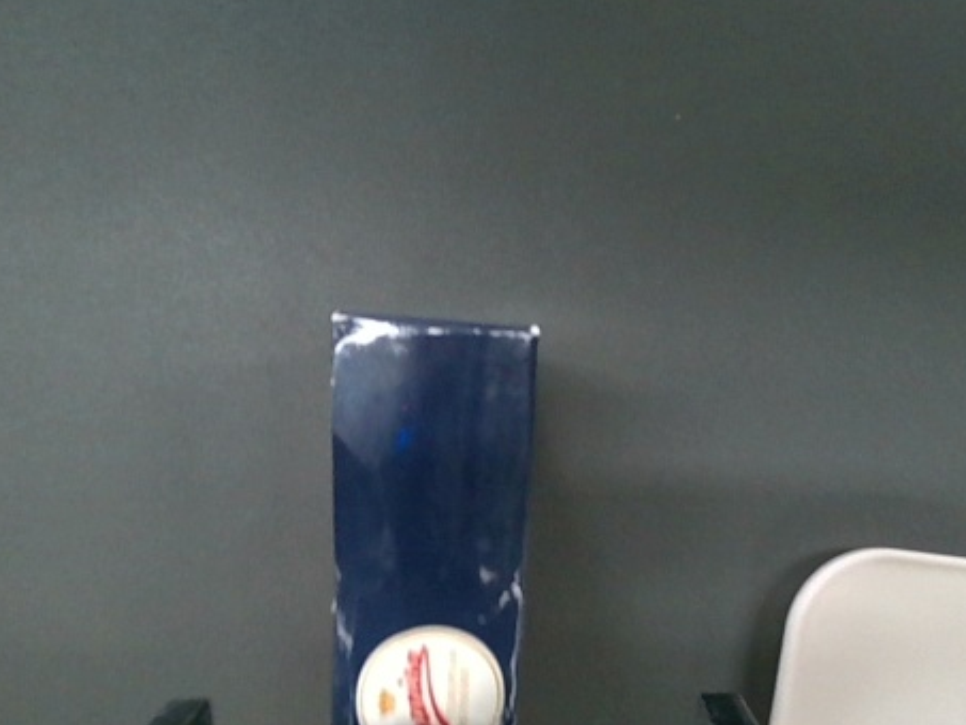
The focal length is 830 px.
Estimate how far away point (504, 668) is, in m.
0.179
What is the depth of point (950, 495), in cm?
30.0
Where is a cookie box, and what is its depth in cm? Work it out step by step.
Location: (433, 634)
Edge pixels: (335, 623), (518, 626)
Size in the image = √((518 - 335)² + (626 - 623)²) = 183 px
Physical size ≈ 4.0 cm
Distance = focal length · physical size / size in the image = 830 · 4.0 / 183 = 18.1 cm
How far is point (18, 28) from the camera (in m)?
0.266
